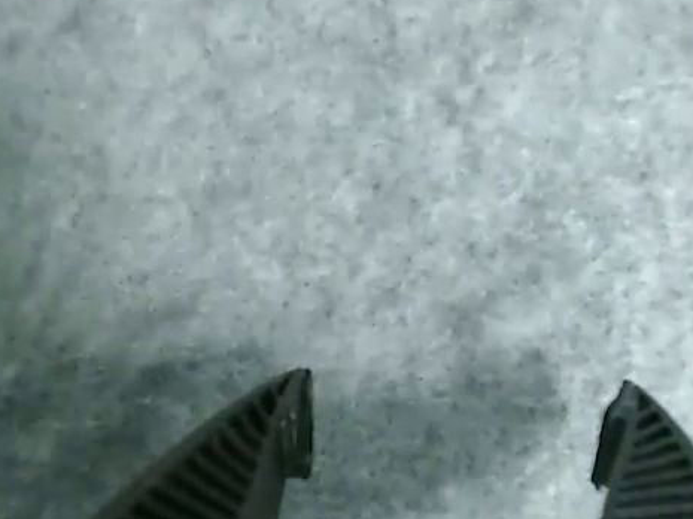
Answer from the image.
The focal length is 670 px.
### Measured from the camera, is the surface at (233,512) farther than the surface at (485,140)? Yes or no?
No.

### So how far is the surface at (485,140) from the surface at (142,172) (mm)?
73 mm.

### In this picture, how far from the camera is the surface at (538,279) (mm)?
135 mm.

